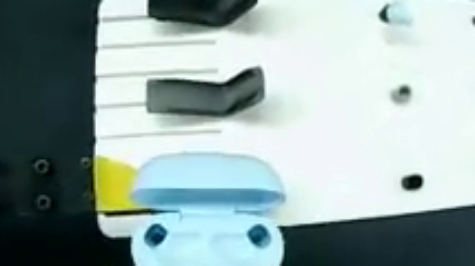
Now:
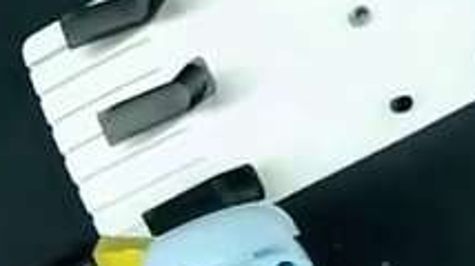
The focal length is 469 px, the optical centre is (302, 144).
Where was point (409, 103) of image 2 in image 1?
[419, 183]
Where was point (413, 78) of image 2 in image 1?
[430, 163]
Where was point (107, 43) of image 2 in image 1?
[179, 28]
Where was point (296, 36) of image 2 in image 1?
[343, 90]
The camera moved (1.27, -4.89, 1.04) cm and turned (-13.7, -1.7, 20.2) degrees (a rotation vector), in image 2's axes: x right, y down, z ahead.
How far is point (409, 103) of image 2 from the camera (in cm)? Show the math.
In image 1: (419, 183)
Lens distortion: small
Without the rotation = (419, 183) rotated by (13.7, 1.7, -20.2) degrees = (423, 26)
Parallax in y = 26 - 103 = -77 px
Pixels from centre = 26 - 144 = -118 px
Depth = (focal length * move down - pixels from centre * move ahead) / parallax = (469 * (-4.89) - (-118) * 1.04) / (-77) = (-2293.41 - (-122.72)) / (-77) = -2170.69 / (-77) = 28.2 cm
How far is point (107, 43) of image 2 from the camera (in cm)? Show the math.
In image 1: (179, 28)
Lens distortion: too large to triangulate
Depth by eye ≈ 26.2 cm
